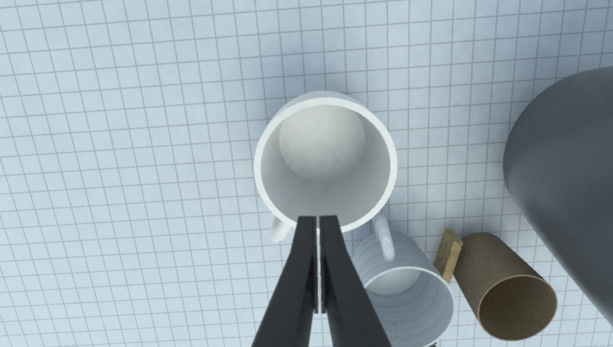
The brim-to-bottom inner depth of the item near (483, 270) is 7.9 centimeters.
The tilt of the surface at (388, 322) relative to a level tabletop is 85 degrees.
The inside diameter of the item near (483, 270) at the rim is 6.2 centimeters.
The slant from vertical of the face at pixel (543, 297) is 1 degree.
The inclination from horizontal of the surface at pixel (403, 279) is 0 degrees.
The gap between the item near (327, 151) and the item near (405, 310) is 1.6 centimeters.
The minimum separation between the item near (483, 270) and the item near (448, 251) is 0.3 centimeters.
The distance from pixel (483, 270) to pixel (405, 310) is 8.5 centimeters.
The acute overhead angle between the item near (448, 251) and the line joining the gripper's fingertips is 78 degrees.
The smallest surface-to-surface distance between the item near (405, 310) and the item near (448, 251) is 1.0 centimeters.
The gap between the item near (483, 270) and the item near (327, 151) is 11.8 centimeters.
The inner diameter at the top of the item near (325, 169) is 9.0 centimeters.
